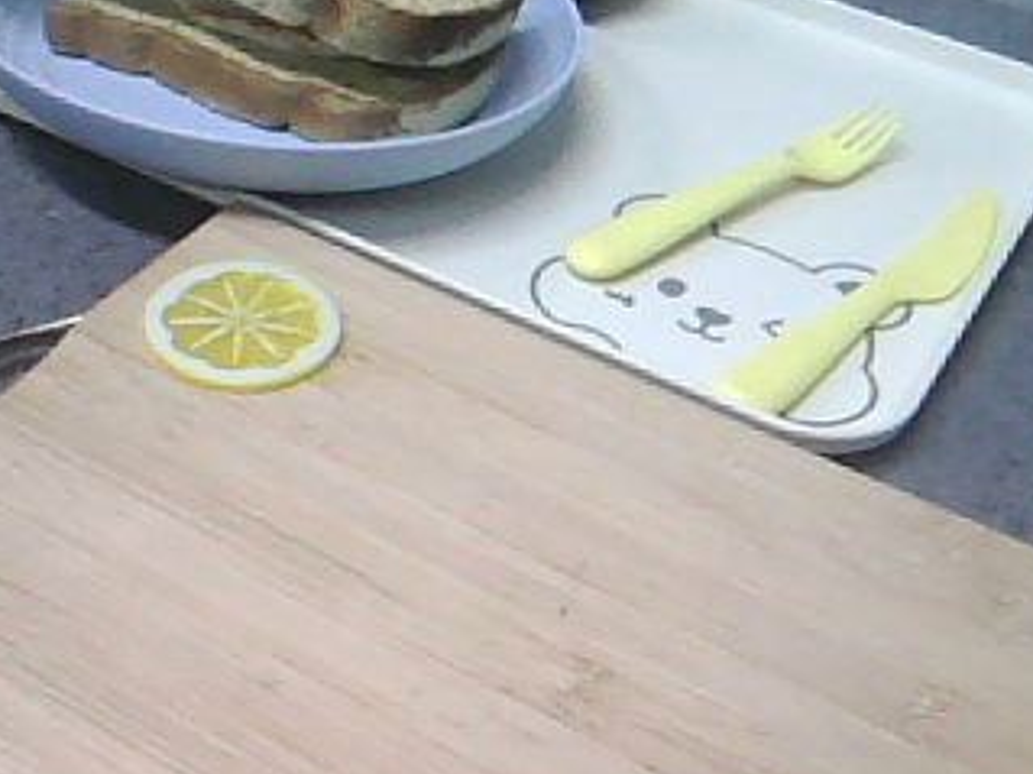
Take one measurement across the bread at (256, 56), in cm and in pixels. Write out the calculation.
Real size ≈ 15.2 cm
Opposite edges: (54, 3), (470, 113)
Apparent size = √((470 - 54)² + (113 - 3)²) = 430 px
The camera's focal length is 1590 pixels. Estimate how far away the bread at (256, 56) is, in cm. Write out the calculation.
Depth = focal length · real size / apparent size = 1590 · 15.2 / 430 = 56.2 cm
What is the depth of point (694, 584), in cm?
41.0
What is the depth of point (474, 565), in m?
0.41
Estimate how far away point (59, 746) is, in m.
0.36
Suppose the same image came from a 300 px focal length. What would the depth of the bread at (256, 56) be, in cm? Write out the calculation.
Depth = focal length · real size / apparent size = 300 · 15.2 / 430 = 10.6 cm
